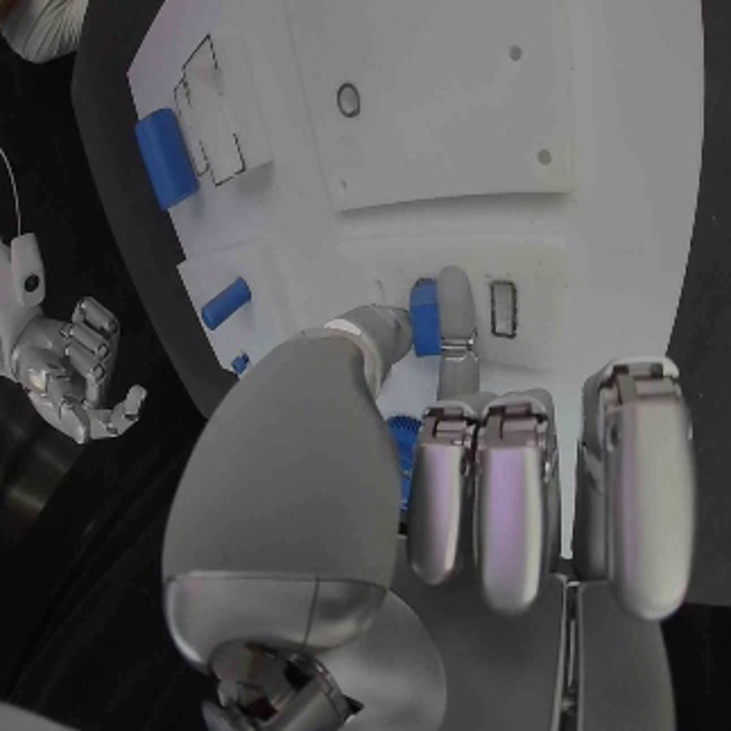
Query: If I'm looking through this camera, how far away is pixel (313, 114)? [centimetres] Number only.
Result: 12.6
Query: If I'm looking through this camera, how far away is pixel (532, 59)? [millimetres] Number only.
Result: 71
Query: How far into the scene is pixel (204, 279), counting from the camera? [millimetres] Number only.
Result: 250
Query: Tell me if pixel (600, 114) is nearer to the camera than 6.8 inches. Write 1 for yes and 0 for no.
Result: 1
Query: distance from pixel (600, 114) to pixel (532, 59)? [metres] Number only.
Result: 0.028
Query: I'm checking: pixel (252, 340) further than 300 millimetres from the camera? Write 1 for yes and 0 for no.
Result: 0
